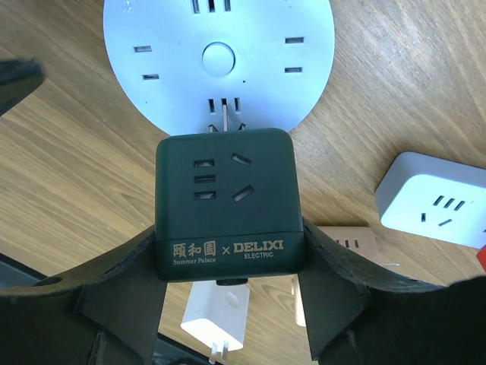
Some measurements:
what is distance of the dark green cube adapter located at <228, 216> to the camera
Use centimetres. ~11.0 centimetres
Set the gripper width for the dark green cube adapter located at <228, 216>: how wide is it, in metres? ~0.054 metres
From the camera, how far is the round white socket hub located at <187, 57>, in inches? ~5.2 inches
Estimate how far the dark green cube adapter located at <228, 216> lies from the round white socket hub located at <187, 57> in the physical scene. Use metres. ~0.073 metres
